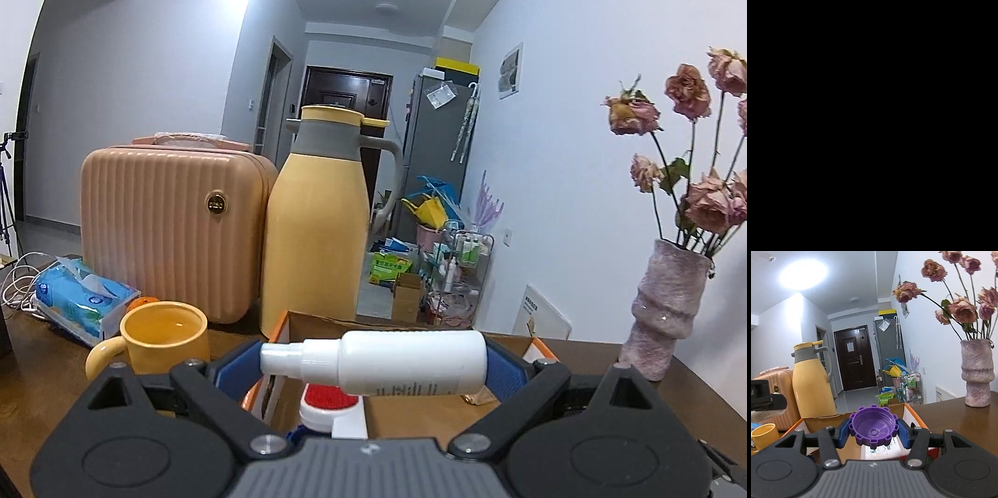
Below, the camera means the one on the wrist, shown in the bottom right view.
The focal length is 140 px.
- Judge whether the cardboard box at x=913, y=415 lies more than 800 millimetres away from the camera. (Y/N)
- N
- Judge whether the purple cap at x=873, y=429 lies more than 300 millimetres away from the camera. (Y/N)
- N
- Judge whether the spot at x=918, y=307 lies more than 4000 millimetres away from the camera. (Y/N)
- N
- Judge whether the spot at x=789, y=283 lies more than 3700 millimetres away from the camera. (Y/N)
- N
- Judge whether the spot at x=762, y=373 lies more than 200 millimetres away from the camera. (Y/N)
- Y
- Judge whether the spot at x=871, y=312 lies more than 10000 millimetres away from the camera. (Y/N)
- N
